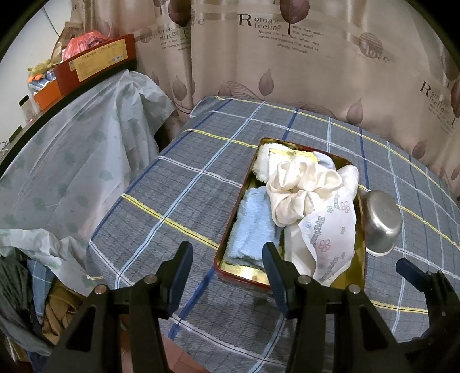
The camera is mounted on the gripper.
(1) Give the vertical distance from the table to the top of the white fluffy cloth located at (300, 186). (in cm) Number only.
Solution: 9.2
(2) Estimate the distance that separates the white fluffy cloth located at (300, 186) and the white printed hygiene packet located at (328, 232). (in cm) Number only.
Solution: 5.6
